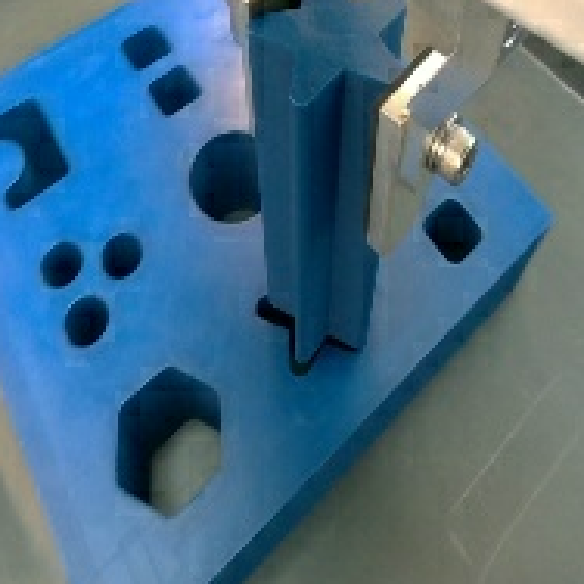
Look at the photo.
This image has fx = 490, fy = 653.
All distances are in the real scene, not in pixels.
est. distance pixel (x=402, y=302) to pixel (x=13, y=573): 19.2 centimetres
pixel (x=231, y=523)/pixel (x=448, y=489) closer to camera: Pixel (x=231, y=523)
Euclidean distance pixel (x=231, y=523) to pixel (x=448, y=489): 10.9 centimetres
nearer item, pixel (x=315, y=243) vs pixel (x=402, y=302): Pixel (x=315, y=243)
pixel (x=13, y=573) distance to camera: 21.9 centimetres
